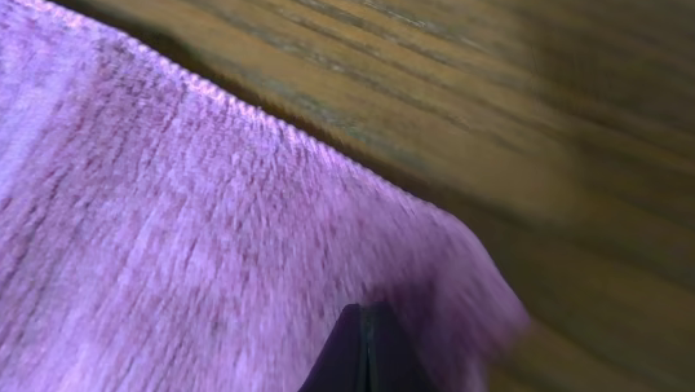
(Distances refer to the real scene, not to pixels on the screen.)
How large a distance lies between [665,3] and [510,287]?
0.085 meters

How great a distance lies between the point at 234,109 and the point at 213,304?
0.048m

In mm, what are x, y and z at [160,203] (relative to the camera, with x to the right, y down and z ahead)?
(-44, 2, 101)

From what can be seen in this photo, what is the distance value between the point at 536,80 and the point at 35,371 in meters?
0.141

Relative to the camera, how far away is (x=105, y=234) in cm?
10.1

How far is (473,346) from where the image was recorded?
0.320ft

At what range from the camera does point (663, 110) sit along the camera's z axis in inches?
4.02

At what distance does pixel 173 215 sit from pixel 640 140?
0.116 metres

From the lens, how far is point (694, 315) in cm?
9.8

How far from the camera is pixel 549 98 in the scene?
104 millimetres

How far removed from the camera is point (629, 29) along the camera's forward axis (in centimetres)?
10.4

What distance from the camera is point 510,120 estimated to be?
0.343ft

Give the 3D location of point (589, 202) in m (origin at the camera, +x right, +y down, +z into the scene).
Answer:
(0.060, 0.002, 0.102)

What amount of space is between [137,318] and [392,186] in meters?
0.067

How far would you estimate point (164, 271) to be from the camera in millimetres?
99

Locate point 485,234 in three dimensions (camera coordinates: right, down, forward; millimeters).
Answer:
(34, 10, 103)

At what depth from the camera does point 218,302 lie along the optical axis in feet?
0.321
